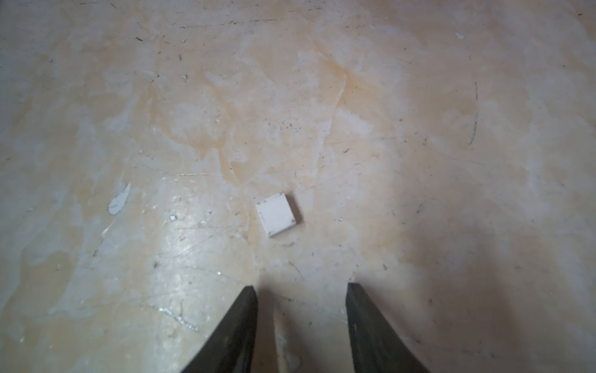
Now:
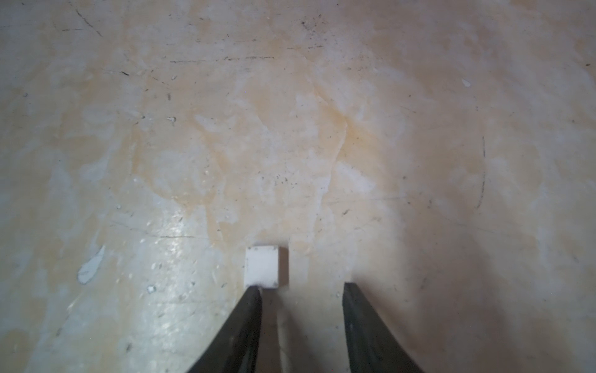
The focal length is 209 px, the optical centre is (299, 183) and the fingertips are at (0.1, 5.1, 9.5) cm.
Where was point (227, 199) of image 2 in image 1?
[237, 143]
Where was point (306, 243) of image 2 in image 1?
[310, 178]
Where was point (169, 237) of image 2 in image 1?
[187, 175]
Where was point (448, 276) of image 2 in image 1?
[442, 202]
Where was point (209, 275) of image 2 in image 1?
[223, 205]
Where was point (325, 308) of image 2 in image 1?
[329, 230]
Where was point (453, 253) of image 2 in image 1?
[446, 182]
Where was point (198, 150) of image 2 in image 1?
[209, 102]
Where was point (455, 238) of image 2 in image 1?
[448, 170]
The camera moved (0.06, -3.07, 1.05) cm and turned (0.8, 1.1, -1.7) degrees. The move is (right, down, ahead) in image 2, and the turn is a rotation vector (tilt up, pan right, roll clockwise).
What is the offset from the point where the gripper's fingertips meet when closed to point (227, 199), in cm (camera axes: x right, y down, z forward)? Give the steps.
In image 1: (237, 143)
Lens distortion: small
Without the rotation = (237, 143) rotated by (-0.8, -1.1, 1.7) degrees = (234, 144)
Parallax in y = 144 − 199 = -55 px
Pixels from centre = 144 − 183 = -39 px
Depth = (focal length × move down − pixels from centre × move ahead) ÷ parallax = (209 × (-3.07) − (-39) × 1.05) ÷ (-55) = (-641.63 − (-40.95)) ÷ (-55) = -600.68 ÷ (-55) = 10.9 cm
Right of the camera = (x − centre x) × depth ÷ focal length = (227 − 299) × 10.9 ÷ 209 = -3.8 cm
Down from the camera = (y − centre y) × depth ÷ focal length = (199 − 183) × 10.9 ÷ 209 = 0.8 cm
Offset = (right, down, depth) − fingertips = (-3.8, 0.8, 10.9) − (0.1, 5.1, 9.5) = (-3.9, -4.3, 1.4) cm
Between the fingers? no
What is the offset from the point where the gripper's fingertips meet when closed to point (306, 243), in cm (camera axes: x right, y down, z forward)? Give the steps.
In image 1: (310, 178)
Lens distortion: small
Without the rotation = (310, 178) rotated by (-0.8, -1.1, 1.7) degrees = (306, 181)
Parallax in y = 181 − 243 = -62 px
Pixels from centre = 181 − 183 = -2 px
Depth = (focal length × move down − pixels from centre × move ahead) ÷ parallax = (209 × (-3.07) − (-2) × 1.05) ÷ (-62) = (-641.63 − (-2.1)) ÷ (-62) = -639.53 ÷ (-62) = 10.3 cm
Right of the camera ≈ 0.3 cm
Down from the camera ≈ 2.8 cm
Offset = (right, down, depth) − fingertips = (0.3, 2.8, 10.3) − (0.1, 5.1, 9.5) = (0.2, -2.3, 0.8) cm
Between the fingers? no
